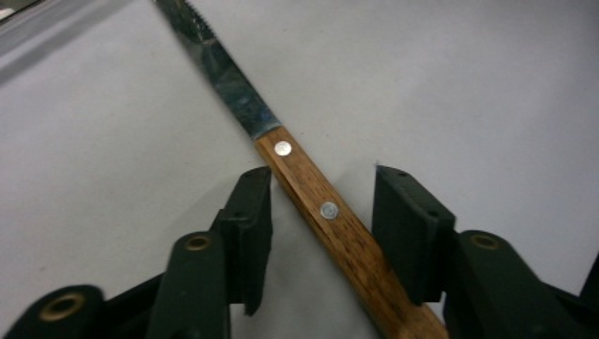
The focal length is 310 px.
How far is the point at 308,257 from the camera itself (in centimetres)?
10.7

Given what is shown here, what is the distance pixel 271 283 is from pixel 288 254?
0.011m

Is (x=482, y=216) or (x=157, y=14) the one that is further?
(x=157, y=14)

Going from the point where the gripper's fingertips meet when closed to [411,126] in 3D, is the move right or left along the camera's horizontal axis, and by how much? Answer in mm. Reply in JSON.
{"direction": "right", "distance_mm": 38}

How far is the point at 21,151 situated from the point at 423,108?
161 millimetres

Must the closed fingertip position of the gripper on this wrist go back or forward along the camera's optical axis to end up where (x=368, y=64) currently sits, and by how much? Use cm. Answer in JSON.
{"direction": "forward", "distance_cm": 2.5}

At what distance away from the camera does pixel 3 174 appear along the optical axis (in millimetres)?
112

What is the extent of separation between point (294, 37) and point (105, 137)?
0.301ft

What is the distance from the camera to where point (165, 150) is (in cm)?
11.9

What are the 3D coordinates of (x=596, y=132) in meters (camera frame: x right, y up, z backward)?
(0.129, 0.016, -0.132)

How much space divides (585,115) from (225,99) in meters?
0.157

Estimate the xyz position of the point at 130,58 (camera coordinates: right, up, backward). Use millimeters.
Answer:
(-74, 49, -133)

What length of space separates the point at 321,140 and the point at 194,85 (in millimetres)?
59

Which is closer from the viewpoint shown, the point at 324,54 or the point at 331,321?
the point at 331,321

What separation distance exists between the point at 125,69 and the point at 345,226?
0.114 meters

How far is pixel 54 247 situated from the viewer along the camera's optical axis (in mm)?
104

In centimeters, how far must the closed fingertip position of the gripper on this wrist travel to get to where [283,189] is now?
1.6

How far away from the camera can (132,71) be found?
0.131 m

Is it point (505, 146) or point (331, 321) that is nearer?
point (331, 321)

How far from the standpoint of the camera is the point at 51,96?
125 millimetres

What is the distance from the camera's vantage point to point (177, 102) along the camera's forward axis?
0.127 m

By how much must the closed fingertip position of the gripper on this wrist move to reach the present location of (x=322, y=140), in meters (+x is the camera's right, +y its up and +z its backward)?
(0.000, 0.019, -0.010)

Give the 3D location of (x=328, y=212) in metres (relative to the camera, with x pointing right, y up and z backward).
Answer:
(0.010, -0.014, -0.101)

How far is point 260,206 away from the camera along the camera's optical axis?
0.076 metres

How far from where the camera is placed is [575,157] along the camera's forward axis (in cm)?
12.7
